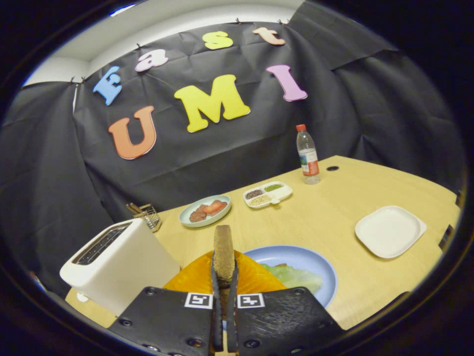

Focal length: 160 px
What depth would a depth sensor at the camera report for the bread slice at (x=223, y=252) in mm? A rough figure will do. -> 113
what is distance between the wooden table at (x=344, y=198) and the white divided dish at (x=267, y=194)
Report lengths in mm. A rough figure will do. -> 271
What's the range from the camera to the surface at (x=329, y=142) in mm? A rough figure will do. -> 857
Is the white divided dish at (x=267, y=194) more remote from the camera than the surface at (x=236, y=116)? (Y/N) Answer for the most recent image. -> N
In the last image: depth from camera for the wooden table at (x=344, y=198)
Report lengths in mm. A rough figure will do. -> 373
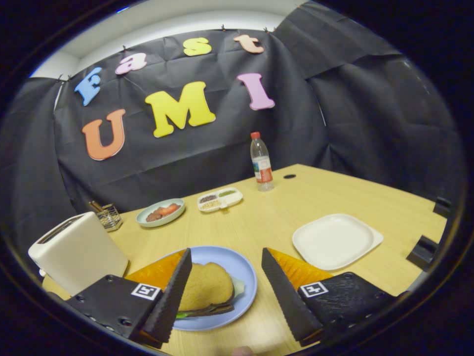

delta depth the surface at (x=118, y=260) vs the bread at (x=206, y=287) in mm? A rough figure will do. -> 58
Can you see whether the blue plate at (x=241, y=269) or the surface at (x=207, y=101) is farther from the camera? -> surface at (x=207, y=101)
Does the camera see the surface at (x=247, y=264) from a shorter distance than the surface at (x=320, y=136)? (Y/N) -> Y
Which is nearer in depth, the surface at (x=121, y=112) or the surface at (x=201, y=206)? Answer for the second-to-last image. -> surface at (x=201, y=206)
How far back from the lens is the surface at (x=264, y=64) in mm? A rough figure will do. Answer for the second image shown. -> 798
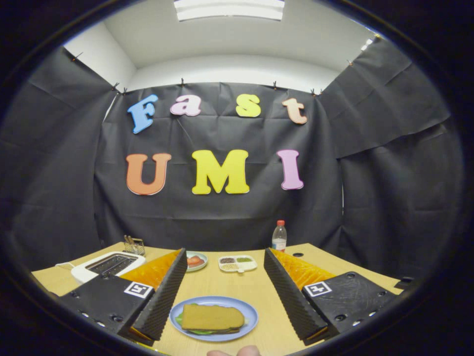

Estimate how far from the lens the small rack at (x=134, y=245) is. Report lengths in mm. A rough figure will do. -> 548
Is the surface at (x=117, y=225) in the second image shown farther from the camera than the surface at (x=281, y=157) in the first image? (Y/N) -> N
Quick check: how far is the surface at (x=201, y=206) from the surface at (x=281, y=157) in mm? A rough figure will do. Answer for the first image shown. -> 530
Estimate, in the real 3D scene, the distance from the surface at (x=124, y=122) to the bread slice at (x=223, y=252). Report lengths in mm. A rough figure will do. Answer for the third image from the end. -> 1042
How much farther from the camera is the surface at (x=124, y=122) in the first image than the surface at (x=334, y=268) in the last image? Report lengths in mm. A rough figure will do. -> 300
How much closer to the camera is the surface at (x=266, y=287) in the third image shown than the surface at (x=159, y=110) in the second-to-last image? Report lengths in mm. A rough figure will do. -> 356
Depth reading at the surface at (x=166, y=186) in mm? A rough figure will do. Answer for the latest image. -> 941
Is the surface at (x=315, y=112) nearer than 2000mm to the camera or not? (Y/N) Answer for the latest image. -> Y
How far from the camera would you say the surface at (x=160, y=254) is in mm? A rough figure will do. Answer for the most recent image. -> 669
